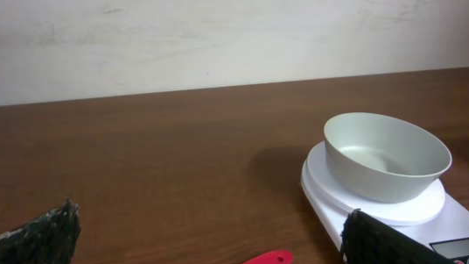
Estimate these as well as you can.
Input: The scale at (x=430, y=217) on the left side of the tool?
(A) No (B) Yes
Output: (A) No
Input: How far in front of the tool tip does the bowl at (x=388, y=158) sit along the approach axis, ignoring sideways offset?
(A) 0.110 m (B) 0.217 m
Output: (B) 0.217 m
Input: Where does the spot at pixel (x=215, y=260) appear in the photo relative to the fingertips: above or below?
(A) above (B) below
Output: (B) below
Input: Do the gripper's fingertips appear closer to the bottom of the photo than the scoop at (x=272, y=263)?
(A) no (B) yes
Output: (A) no
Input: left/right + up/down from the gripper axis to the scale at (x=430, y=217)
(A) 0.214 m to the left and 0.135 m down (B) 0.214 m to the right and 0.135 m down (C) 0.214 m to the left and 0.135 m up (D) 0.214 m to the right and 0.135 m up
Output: (B) 0.214 m to the right and 0.135 m down
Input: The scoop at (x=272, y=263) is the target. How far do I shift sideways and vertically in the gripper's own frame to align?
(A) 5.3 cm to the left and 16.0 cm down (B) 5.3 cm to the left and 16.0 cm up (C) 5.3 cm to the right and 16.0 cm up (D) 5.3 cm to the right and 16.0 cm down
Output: (D) 5.3 cm to the right and 16.0 cm down
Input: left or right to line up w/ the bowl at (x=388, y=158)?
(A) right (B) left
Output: (A) right
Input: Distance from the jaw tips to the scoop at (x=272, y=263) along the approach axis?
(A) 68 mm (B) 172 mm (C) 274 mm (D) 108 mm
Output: (D) 108 mm
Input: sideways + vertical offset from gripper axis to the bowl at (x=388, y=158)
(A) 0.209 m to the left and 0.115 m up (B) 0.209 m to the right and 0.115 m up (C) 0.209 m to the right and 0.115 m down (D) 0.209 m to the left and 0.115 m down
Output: (C) 0.209 m to the right and 0.115 m down
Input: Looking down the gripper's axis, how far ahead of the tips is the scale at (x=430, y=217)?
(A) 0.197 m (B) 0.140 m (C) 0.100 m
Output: (B) 0.140 m
